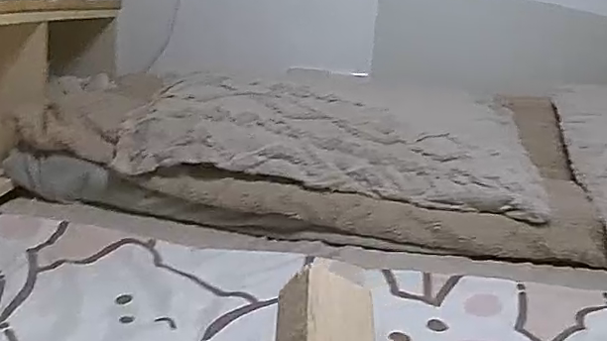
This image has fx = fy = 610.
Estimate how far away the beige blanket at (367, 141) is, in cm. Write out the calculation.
Actual size ≈ 65.1 cm
Edges: (127, 114), (528, 159)
Size in pixels = √((528 − 127)² + (159 − 114)²) = 404 px
Depth = focal length × actual size ÷ size in pixels = 610 × 65.1 ÷ 404 = 98.3 cm
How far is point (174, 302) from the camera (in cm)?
64.4
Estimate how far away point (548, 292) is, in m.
0.747
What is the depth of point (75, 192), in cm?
86.4
